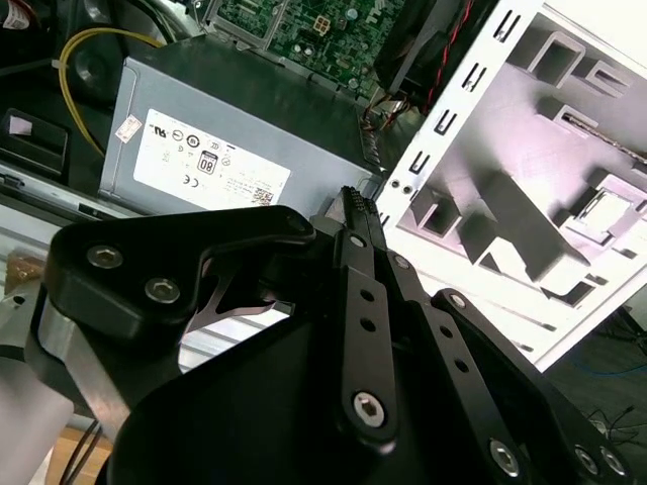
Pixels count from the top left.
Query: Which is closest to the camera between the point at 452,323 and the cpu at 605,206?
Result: point at 452,323
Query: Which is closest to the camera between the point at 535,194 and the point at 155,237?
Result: point at 155,237
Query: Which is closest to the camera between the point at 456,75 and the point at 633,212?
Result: point at 456,75
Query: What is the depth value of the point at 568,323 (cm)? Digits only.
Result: 47.4
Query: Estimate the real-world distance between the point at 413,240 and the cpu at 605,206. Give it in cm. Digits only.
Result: 17.8
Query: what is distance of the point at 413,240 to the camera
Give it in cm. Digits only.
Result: 42.0
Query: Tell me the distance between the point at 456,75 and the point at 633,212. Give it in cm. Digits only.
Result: 32.2
